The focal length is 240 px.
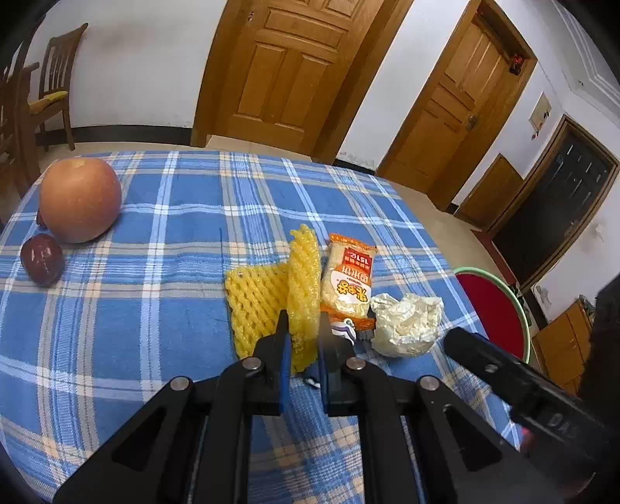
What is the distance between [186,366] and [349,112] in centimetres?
159.5

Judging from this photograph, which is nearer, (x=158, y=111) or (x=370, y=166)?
(x=158, y=111)

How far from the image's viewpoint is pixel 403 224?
1.010 feet

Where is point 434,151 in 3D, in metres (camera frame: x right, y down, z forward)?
(1.191, -0.980, 1.848)

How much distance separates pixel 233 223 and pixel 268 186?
7.6cm

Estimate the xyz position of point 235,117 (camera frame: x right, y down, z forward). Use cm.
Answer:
(-50.6, -97.9, 141.8)

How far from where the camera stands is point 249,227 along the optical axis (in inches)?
8.03

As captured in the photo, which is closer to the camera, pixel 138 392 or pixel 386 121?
pixel 138 392

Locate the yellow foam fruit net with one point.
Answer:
(267, 299)

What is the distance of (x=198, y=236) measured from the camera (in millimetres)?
178

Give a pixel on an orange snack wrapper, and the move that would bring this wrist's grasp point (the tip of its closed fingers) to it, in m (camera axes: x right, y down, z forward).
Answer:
(349, 285), offset (0.031, -0.014, 0.040)

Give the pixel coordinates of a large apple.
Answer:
(80, 200)

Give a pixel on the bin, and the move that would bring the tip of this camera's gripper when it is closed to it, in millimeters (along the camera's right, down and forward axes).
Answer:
(490,306), offset (376, 68, 244)

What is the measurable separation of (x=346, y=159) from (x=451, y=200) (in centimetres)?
121.3

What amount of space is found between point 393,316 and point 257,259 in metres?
0.110

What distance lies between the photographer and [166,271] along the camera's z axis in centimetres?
14.8

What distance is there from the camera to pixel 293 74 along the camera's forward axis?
124.9cm

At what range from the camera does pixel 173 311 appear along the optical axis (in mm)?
132

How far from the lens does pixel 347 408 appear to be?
6.4 cm

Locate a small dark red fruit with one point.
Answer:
(42,259)

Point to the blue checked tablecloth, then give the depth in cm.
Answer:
(167, 295), 13.8 cm

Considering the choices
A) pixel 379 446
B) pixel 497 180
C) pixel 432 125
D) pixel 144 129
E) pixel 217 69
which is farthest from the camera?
pixel 497 180

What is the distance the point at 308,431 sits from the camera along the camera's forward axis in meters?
0.112
